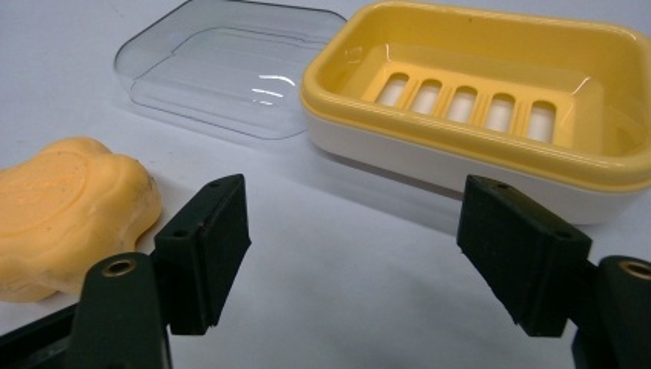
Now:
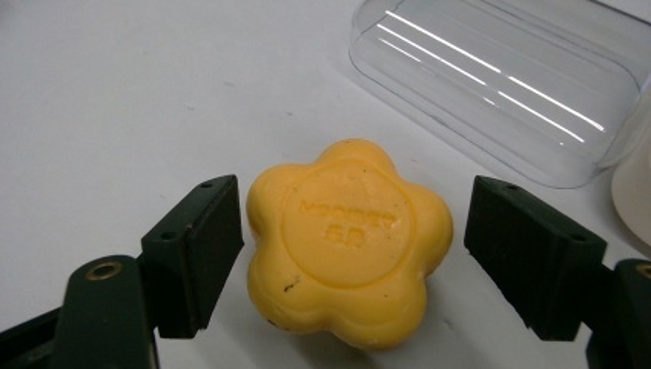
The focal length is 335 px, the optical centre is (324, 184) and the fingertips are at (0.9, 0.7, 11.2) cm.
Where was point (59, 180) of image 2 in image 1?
out of view
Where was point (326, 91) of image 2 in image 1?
[104, 124]
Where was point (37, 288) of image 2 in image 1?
out of view
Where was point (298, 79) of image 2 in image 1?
[82, 122]
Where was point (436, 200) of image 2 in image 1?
[119, 158]
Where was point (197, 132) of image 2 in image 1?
out of view
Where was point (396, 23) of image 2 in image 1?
[172, 62]
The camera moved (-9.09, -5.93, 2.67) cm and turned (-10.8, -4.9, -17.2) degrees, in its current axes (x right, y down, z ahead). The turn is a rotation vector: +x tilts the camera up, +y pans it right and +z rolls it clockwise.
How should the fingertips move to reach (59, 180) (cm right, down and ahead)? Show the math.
In image 1: out of view, so can't triangulate
Depth by eye ≈ 14.0 cm
Right of the camera = (x - centre x) * depth / focal length = (59 - 324) * 14.0 / 335 = -11.1 cm
Down from the camera = (y - centre y) * depth / focal length = (180 - 184) * 14.0 / 335 = -0.2 cm
From the fingertips = (right, down, depth) - fingertips = (-11.1, -0.2, 14.0) - (0.9, 0.7, 11.2) = (-12.0, -0.9, 2.8) cm
Between the fingers? no
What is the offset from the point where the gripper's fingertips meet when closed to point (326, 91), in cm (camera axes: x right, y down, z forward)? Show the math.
In image 1: (104, 124)
Lens distortion: small
Without the rotation = (104, 124) rotated by (10.8, 4.9, 17.2) degrees = (166, 0)
Disparity in x = 166 - 326 = -160 px
Pixels from centre = 166 - 324 = -158 px
Depth = (focal length * move right - pixels from centre * move ahead) / disparity = (335 * (-9.09) - (-158) * 2.67) / (-160) = (-3045.15 - (-421.86)) / (-160) = -2623.29 / (-160) = 16.4 cm
Right of the camera = (x - centre x) * depth / focal length = (326 - 324) * 16.4 / 335 = 0.1 cm
Down from the camera = (y - centre y) * depth / focal length = (91 - 184) * 16.4 / 335 = -4.6 cm
From the fingertips = (right, down, depth) - fingertips = (0.1, -4.6, 16.4) - (0.9, 0.7, 11.2) = (-0.8, -5.3, 5.2) cm
Between the fingers? no
